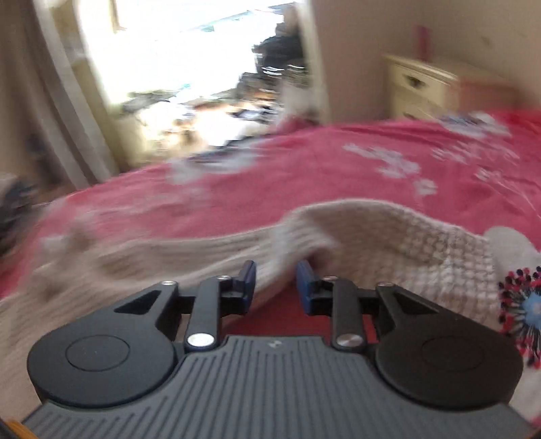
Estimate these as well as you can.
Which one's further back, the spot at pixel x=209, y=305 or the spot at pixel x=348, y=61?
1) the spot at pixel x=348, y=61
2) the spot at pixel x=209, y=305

1)

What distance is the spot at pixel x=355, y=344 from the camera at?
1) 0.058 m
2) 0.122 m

1)

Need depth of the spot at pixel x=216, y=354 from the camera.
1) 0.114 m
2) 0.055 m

2)

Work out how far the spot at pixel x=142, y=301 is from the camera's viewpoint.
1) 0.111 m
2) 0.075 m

2)

